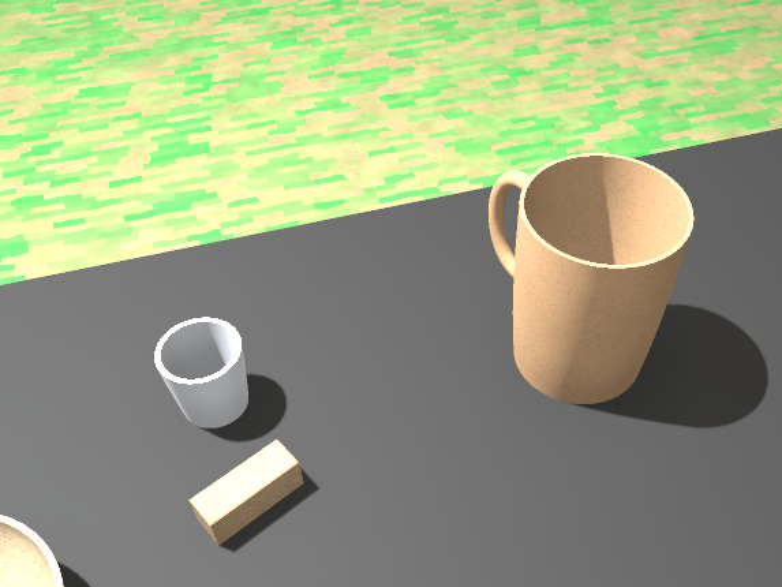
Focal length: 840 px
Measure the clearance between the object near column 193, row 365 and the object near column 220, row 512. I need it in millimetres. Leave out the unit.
40

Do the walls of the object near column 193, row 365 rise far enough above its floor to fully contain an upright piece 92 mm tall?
no

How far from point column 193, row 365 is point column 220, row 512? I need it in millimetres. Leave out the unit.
108

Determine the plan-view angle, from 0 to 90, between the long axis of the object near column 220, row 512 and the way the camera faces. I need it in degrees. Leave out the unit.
52

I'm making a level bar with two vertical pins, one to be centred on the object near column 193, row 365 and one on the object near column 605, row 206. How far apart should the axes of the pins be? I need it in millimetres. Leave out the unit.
228

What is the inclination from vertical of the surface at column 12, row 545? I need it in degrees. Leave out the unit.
32

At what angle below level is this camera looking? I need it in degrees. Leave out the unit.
47

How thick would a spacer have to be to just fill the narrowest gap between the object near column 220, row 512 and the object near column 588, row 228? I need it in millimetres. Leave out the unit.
148

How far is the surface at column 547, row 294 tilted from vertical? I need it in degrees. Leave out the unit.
1

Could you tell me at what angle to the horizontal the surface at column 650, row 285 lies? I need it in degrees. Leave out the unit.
89

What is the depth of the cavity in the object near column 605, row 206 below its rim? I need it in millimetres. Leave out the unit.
116

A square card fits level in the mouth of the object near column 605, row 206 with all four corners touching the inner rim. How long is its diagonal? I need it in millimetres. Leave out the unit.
87

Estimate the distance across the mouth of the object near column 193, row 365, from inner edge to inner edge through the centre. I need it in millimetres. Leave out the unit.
42

